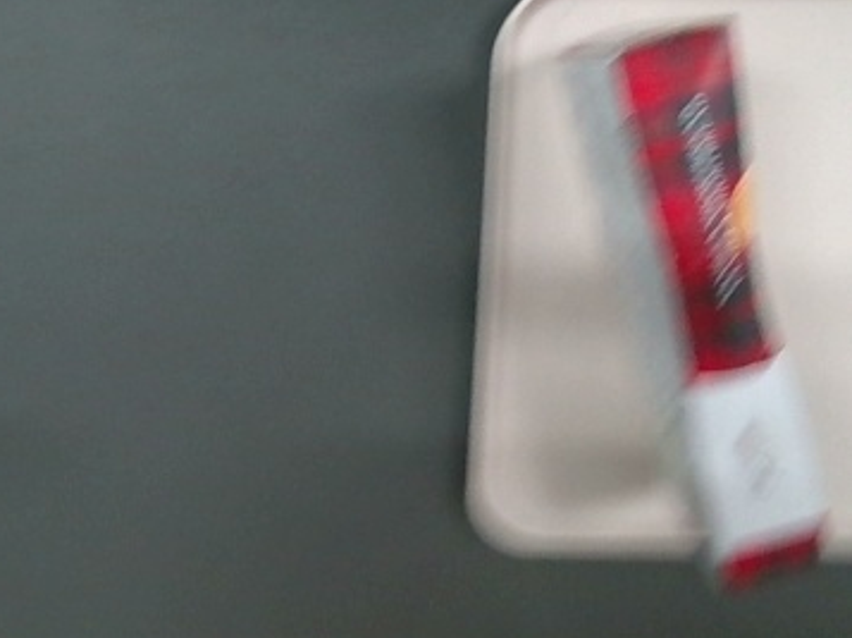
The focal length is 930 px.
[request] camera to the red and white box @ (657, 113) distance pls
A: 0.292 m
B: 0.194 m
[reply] A
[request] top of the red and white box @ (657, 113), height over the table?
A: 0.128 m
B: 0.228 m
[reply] A
